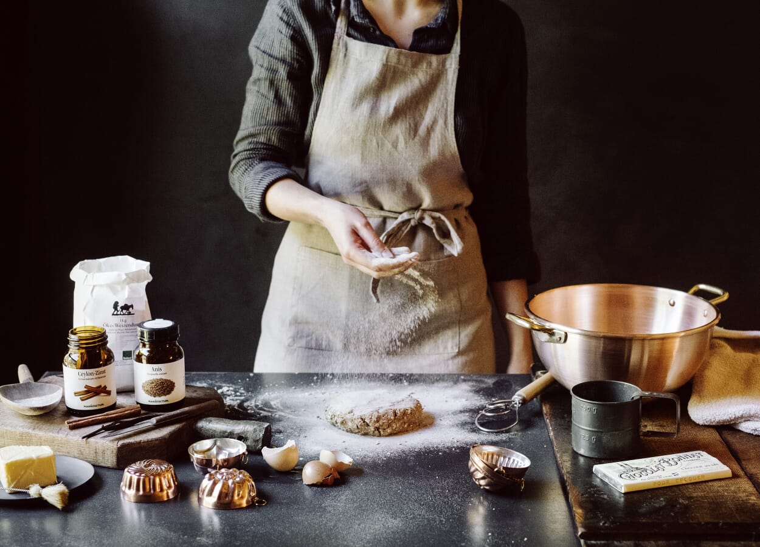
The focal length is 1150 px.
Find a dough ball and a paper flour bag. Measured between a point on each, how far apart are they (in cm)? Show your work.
Dough ball: pixel (374, 413), depth ≈ 174.1 cm
Paper flour bag: pixel (114, 306), depth ≈ 175.2 cm
Offset across the image ≈ 43.1 cm
Depth offset = 175.2 - 174.1 = 1.1 cm
Total distance = sqrt(offset across the image^2 + depth offset^2) = sqrt(43.1^2 + 1.1^2) = 43.1 cm
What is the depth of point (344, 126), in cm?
221.1
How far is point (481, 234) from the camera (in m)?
2.394
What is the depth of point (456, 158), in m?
2.252
